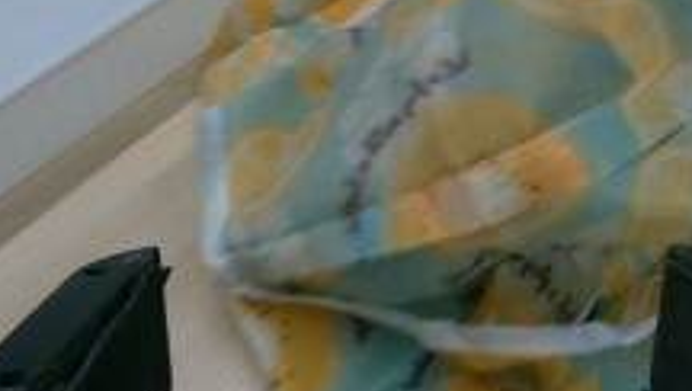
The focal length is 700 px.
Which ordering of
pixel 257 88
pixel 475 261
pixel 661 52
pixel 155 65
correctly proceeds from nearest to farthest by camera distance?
1. pixel 475 261
2. pixel 661 52
3. pixel 257 88
4. pixel 155 65

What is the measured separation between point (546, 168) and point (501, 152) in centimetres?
1.2

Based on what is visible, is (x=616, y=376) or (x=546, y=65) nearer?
(x=546, y=65)

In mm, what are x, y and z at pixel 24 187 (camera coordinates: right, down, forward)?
(-109, -2, 238)

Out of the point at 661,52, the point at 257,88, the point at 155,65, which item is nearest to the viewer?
the point at 661,52

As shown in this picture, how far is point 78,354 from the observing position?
74 mm

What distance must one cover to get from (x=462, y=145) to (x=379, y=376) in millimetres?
73

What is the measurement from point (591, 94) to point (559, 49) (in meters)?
0.014

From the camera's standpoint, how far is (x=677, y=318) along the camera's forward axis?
8.8cm

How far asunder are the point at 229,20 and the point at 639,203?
0.568 feet

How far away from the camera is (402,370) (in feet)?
0.659

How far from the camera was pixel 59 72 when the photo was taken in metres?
0.225

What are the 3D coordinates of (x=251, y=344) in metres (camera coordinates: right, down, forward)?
(-0.027, 0.043, 0.198)

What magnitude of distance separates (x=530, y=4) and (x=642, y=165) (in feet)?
0.158

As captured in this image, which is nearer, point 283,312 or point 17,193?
point 283,312

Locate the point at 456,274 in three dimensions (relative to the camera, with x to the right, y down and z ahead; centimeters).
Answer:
(2.8, 2.0, 17.4)

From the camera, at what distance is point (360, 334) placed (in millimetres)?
205

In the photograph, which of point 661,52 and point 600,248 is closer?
point 600,248

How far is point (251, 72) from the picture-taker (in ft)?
0.772

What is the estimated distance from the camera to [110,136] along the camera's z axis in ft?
0.834

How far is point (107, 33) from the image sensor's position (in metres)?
0.234

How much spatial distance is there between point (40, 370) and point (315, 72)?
17.4cm

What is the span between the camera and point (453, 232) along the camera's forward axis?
0.537 ft
